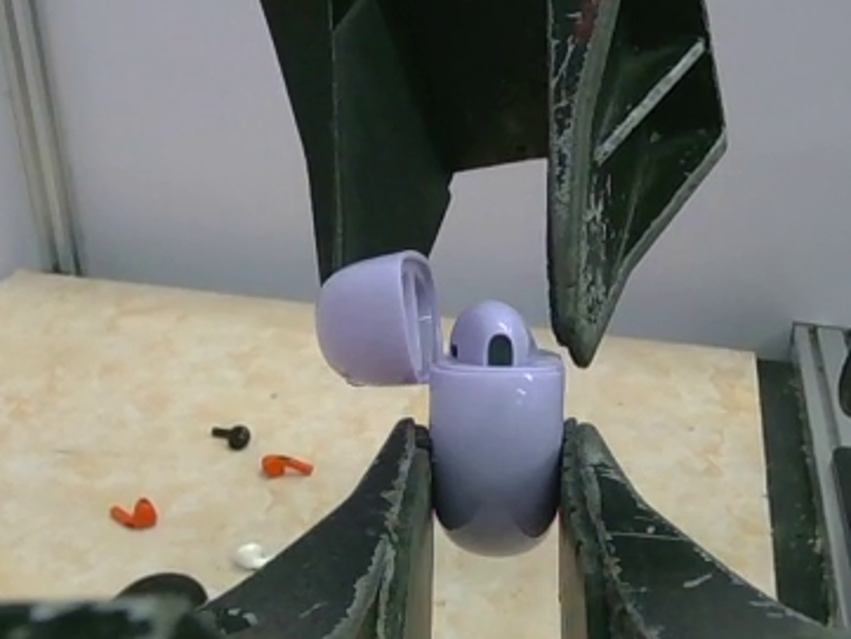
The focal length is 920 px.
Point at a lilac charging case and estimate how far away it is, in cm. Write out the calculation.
Position in the image: (496, 385)
Edge pixels: (373, 261), (553, 517)
Span in the image = sqrt((553 - 373)**2 + (517 - 261)**2) = 313 px
Actual span ~ 4.6 cm
Distance = focal length * actual span / span in the image = 920 * 4.6 / 313 = 13.5 cm
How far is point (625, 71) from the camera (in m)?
0.18
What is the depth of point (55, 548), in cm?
52.6
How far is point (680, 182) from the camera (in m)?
0.20
